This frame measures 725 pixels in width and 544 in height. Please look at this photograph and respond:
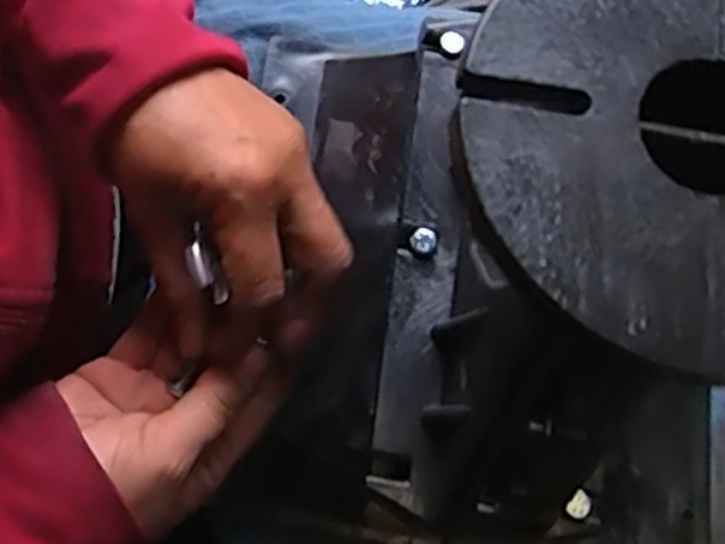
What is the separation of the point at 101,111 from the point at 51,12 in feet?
0.139

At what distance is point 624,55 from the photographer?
0.213m

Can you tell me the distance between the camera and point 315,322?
32.6 centimetres

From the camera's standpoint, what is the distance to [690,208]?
20.7 centimetres

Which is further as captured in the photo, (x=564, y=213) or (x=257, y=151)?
(x=257, y=151)

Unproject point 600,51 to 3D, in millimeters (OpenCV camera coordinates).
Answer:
(57, -54, 212)

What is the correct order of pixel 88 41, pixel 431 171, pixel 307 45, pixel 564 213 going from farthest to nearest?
1. pixel 307 45
2. pixel 431 171
3. pixel 88 41
4. pixel 564 213

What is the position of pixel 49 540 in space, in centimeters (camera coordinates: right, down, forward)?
(-10.8, 9.3, 27.9)

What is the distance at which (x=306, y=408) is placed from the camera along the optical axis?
38.4 centimetres

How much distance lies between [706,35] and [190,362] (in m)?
0.214

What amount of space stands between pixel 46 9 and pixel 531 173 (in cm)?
18.9

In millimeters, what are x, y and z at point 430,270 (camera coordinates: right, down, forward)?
(25, -1, 343)

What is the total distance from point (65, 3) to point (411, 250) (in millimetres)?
165

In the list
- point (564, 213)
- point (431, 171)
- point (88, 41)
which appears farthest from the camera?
point (431, 171)

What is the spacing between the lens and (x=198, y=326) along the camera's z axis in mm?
314

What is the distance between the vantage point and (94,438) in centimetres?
29.1

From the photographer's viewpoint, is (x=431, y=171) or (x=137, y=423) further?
(x=431, y=171)

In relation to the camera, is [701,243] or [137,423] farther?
[137,423]

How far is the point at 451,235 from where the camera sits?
0.347m

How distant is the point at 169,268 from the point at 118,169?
0.041 metres

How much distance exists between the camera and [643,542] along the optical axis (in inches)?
15.72

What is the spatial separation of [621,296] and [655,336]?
11 mm

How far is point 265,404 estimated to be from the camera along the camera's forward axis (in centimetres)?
33.8
